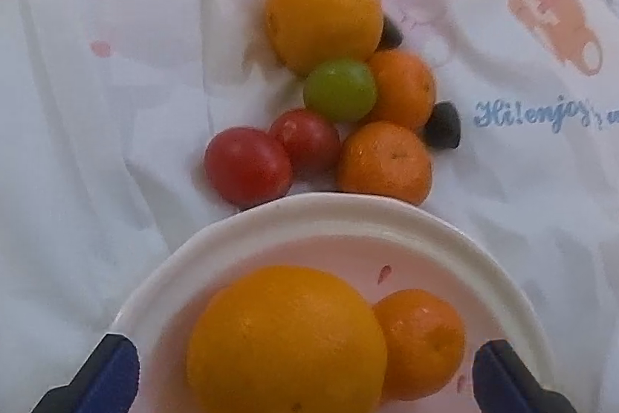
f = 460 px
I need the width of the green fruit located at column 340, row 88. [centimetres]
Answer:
Approximately 3.2 cm.
